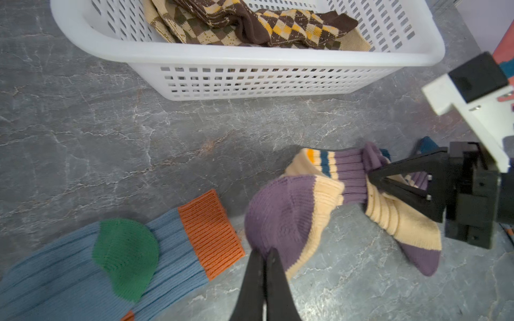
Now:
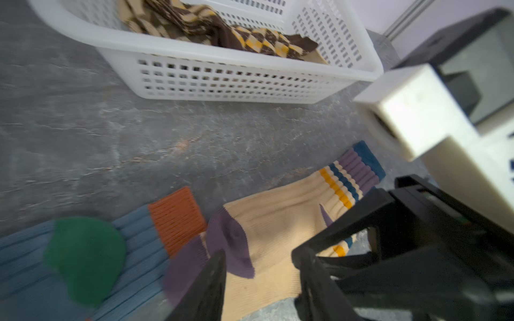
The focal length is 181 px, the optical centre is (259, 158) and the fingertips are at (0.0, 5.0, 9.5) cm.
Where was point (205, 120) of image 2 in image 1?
[230, 119]
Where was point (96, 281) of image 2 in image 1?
[135, 278]
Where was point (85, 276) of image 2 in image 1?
[126, 274]
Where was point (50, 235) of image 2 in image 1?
[96, 236]
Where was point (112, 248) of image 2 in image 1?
[147, 249]
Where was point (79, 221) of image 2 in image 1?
[119, 222]
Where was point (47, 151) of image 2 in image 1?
[91, 156]
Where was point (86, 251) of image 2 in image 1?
[125, 251]
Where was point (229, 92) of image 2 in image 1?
[255, 88]
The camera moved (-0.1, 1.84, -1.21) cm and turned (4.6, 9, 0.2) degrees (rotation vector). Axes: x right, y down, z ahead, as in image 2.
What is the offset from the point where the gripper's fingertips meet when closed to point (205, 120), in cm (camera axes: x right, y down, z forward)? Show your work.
In image 1: (230, 119)
Lens distortion: small
Without the rotation = (230, 119) rotated by (-4.6, -9, -0.2) degrees = (200, 133)
Shift in y = 133 − 120 = 13 px
Pixels from centre = 133 − 158 = -25 px
Depth = (focal length × move down − pixels from centre × move ahead) / shift = (181 × 1.84 − (-25) × (-1.21)) / 13 = (333.04 − 30.25) / 13 = 302.79 / 13 = 23.3 cm
Right of the camera ≈ -7.0 cm
Down from the camera ≈ -4.6 cm
From the fingertips = (right, down, depth) − fingertips = (-7.0, -4.6, 23.3) − (0.0, 5.0, 9.5) = (-7.0, -9.6, 13.8) cm
Between the fingers? no
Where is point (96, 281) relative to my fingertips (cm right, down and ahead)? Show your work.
In image 1: (135, 278)
Lens distortion: small
Without the rotation = (135, 278) rotated by (-4.6, -9, -0.2) degrees = (78, 320)
Shift in y = 320 − 281 = 39 px
Pixels from centre = 320 − 158 = 162 px
Depth = (focal length × move down − pixels from centre × move ahead) / shift = (181 × 1.84 − 162 × (-1.21)) / 39 = (333.04 − (-196.02)) / 39 = 529.06 / 39 = 13.6 cm
Right of the camera ≈ -12.3 cm
Down from the camera ≈ 8.7 cm
From the fingertips = (right, down, depth) − fingertips = (-12.3, 8.7, 13.6) − (0.0, 5.0, 9.5) = (-12.3, 3.7, 4.1) cm
Between the fingers? no
